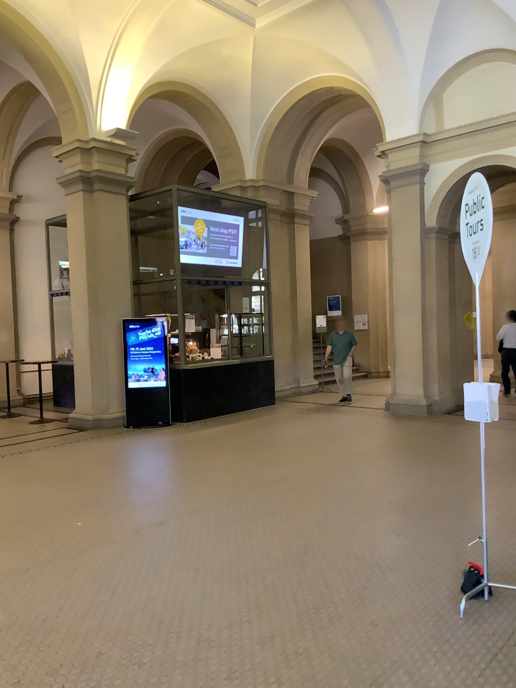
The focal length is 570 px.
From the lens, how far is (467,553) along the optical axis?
3861 millimetres

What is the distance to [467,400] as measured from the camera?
3264mm

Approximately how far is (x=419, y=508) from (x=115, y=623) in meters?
2.71

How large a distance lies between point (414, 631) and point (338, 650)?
430mm

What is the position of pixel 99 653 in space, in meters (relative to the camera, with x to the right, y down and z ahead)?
(-0.80, 1.61, 2.90)

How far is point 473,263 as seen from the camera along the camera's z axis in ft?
11.1

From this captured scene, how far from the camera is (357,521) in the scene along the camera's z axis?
4605 mm

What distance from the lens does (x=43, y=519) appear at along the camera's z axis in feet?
15.9

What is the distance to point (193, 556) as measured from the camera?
404 cm

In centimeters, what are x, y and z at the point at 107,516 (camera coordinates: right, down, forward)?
(-128, 154, 492)

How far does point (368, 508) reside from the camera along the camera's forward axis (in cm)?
491

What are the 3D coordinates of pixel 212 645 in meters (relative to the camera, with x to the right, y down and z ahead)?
(-0.23, 1.59, 2.95)

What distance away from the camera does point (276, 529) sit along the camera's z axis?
452cm

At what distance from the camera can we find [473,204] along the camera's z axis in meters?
3.21
